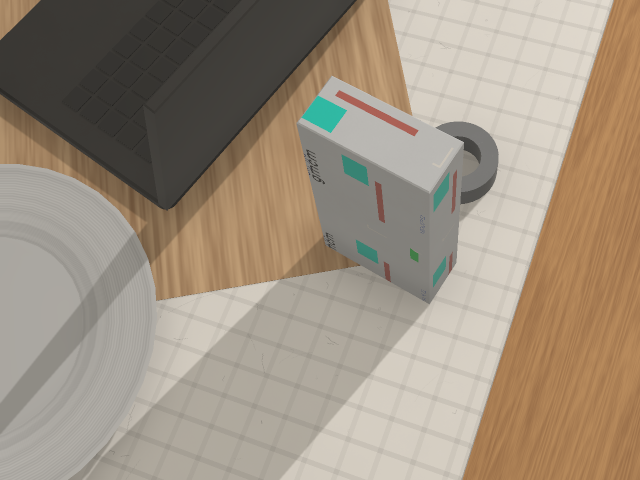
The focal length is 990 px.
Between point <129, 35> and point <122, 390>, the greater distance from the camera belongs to point <129, 35>.
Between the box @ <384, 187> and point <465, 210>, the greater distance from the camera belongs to point <465, 210>.
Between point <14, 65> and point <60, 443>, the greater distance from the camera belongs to point <14, 65>.
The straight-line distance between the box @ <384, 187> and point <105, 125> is 0.279 m.
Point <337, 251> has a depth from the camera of 0.686 m.
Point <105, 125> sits 0.734 m from the camera.
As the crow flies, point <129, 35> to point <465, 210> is 0.295 m.
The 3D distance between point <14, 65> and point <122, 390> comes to 0.282 m.
